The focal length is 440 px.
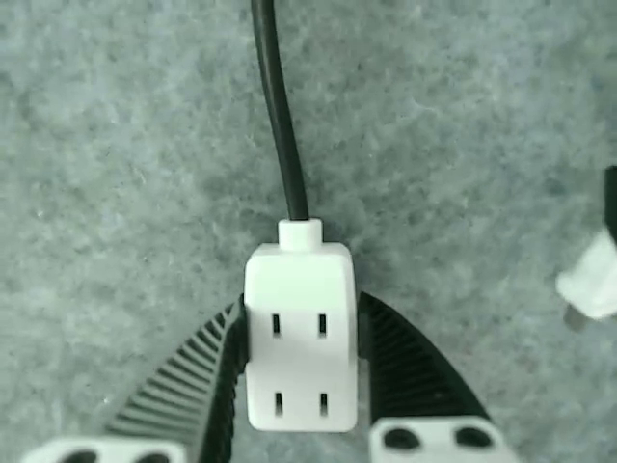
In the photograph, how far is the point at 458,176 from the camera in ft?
0.374

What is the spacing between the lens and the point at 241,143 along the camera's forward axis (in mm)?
111

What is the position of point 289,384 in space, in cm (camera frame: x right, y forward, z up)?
(-0.3, 11.6, -4.1)

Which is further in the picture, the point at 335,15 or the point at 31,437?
the point at 31,437

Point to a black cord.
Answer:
[280,116]

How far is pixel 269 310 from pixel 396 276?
0.131 ft

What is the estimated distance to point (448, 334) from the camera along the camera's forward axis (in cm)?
13.1

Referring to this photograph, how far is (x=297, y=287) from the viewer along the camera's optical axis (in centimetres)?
10.5

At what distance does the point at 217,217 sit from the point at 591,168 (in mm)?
98

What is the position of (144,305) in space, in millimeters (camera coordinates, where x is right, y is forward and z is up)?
(-45, 126, -22)

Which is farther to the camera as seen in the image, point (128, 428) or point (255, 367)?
point (255, 367)

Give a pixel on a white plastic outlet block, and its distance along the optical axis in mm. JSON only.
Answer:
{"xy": [299, 333], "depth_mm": 108}

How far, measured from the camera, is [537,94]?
106mm

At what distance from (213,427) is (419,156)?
0.079 metres

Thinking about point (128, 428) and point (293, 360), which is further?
point (293, 360)

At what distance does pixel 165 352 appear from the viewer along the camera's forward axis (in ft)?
0.422

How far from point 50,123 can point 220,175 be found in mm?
43

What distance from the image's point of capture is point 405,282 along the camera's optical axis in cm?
12.5

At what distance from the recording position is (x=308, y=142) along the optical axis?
0.112m
